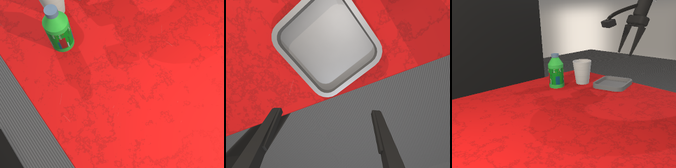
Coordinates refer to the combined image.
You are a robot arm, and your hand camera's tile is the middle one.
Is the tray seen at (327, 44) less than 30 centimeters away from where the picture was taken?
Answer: yes
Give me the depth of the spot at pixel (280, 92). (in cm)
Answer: 24.3 centimeters.
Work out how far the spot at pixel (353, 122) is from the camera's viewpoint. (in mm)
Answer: It's roughly 1249 millimeters from the lens.
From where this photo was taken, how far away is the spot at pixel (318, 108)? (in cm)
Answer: Depth: 120.1 centimeters.
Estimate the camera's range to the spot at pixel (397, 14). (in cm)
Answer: About 20.7 centimeters.
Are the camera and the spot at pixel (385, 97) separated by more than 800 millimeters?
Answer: yes
